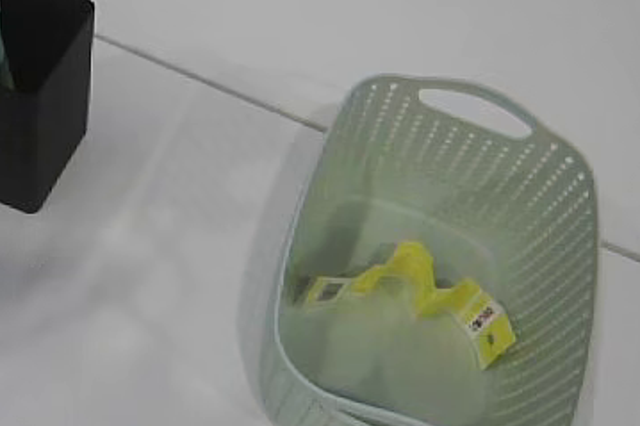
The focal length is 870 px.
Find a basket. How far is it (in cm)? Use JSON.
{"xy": [500, 205], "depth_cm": 53.3}
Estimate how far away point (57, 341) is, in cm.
46.0
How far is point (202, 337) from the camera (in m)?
0.479
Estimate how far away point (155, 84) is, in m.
0.564
